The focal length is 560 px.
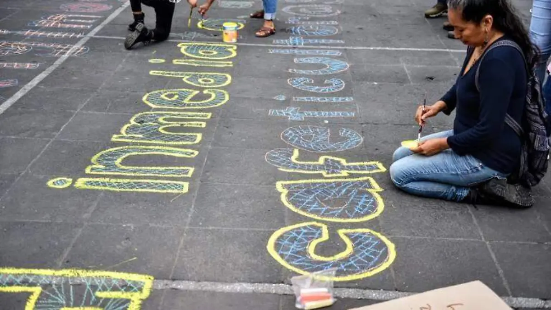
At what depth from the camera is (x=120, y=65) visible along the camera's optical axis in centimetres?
609

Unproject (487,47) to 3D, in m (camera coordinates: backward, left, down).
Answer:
(-3.30, -1.24, -0.63)

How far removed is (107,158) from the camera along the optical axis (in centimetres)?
412

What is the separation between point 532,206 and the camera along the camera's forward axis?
368 cm

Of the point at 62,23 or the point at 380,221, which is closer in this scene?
the point at 380,221

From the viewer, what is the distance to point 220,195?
3.70m

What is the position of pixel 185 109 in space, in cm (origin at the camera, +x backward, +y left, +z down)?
(-505, 80, -41)

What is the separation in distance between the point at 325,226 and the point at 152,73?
3.22m

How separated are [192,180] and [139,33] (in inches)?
129

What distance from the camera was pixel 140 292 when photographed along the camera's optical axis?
2.81m

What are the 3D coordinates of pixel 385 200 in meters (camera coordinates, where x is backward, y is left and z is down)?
(-3.69, -0.72, 0.29)

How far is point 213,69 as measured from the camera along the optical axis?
19.9ft

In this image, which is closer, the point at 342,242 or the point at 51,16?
the point at 342,242

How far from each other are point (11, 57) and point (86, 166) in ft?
9.50

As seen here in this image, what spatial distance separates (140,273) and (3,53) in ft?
14.5

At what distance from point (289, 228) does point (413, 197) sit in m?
0.92

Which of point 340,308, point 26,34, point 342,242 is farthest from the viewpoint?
point 26,34

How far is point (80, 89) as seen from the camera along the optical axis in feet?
17.8

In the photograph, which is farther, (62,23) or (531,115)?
(62,23)

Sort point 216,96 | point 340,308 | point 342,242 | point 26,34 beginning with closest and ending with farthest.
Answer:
point 340,308 → point 342,242 → point 216,96 → point 26,34

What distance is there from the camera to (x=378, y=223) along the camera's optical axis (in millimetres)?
3436

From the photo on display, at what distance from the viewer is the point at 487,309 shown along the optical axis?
8.05 ft

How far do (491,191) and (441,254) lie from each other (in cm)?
66
